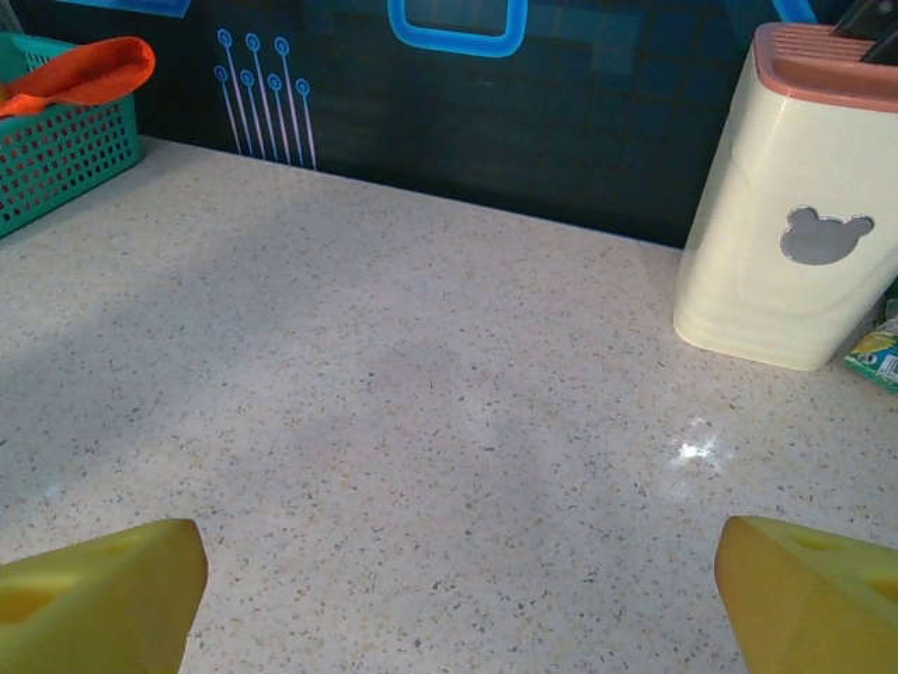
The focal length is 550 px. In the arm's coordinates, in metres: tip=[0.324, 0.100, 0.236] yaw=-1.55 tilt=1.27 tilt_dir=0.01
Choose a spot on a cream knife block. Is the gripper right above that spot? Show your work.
Cream knife block: at (786, 239)
Going straight down, the gripper lands: below the picture
Error right in the picture ≈ 0.213 m
Error up in the picture ≈ 0.253 m
Picture right, in the arm's axes = (cos(yaw), sin(yaw)) = (cos(-1.55), sin(-1.55)) = (0.021, -1.000)
Picture up, in the arm's axes = (-sin(yaw), cos(yaw)) = (1.000, 0.021)
Move = error right × picture right + error up × picture up = 0.213 × (0.021, -1.000) + 0.253 × (1.000, 0.021) = (0.257, -0.208) m
New position = tip + move = (0.324, 0.100) + (0.257, -0.208) = (0.581, -0.108) m
Distance to move = √(0.257² + (-0.208)²) = 0.331 m
Lined up (within 0.02 m)? 0.331 ≥ 0.02, so no
